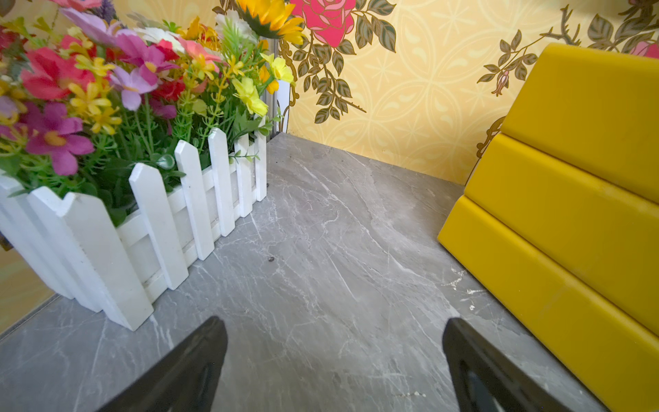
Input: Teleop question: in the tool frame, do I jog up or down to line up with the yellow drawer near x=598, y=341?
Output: For pointing at the yellow drawer near x=598, y=341, the required vertical shift in the gripper's own frame is down.
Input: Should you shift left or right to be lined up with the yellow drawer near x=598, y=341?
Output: Right!
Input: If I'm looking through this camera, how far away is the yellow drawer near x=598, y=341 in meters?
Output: The camera is 0.190 m from the yellow drawer near x=598, y=341.
